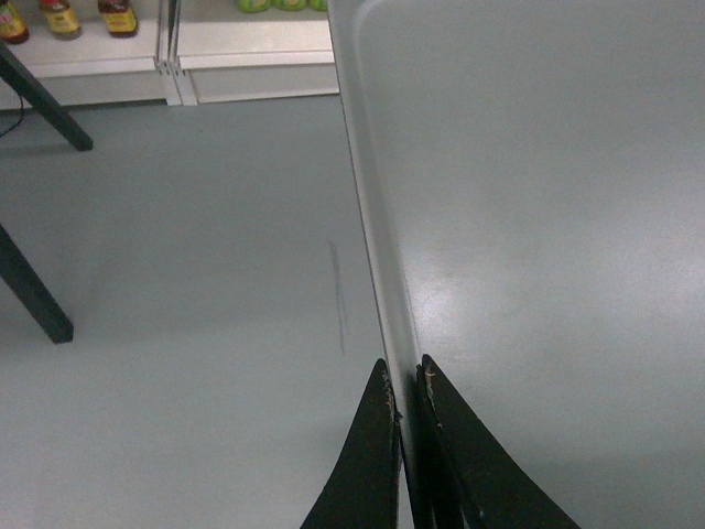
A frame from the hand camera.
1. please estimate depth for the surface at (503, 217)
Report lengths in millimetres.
119 millimetres
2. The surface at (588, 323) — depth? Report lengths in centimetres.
10.7 centimetres
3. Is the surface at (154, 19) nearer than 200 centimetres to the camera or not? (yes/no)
Yes
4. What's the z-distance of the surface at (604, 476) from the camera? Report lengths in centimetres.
10.3 centimetres
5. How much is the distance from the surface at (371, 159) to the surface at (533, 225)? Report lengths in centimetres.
4.8 centimetres
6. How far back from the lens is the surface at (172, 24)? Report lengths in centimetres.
124.2 centimetres
